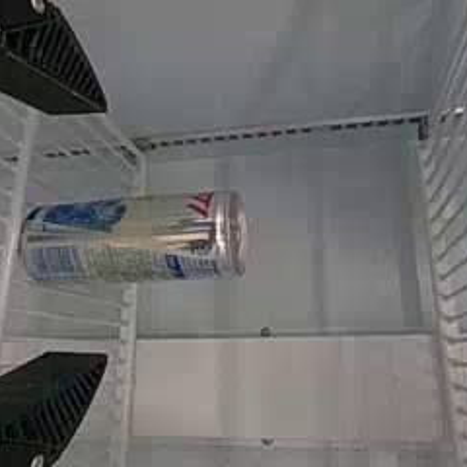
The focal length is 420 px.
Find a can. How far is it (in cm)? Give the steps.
Pixel: (172, 238)
Edges: (130, 199), (136, 281)
Span in the image = √((136 − 130)² + (281 − 199)²) = 82 px
Physical span ≈ 4.9 cm
Depth = focal length × physical span ÷ span in the image = 420 × 4.9 ÷ 82 = 25.1 cm
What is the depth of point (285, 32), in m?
0.280
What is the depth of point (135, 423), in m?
0.374
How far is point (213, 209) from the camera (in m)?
0.240
